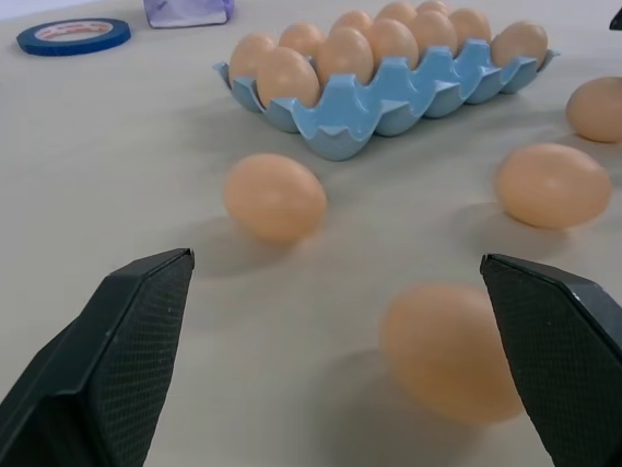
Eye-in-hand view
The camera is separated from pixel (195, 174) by 0.266 meters.
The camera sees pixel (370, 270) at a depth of 0.193 meters.
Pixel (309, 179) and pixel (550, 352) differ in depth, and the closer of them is pixel (550, 352).
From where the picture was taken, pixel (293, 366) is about 0.152 meters away.
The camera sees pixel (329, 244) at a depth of 0.208 meters.
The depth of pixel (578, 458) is 0.067 meters.
